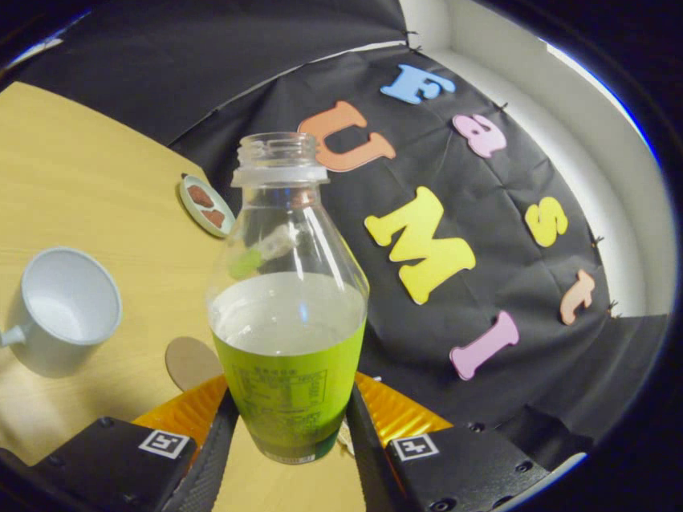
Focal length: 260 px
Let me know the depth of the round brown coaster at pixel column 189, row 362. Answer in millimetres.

265 mm.

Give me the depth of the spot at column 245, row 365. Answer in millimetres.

79 mm.

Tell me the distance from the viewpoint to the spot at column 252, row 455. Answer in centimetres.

22.5 cm.

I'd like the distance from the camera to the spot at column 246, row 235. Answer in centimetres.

8.4 cm.

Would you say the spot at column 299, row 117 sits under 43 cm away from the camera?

Nope.

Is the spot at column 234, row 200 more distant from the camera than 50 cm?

Yep.

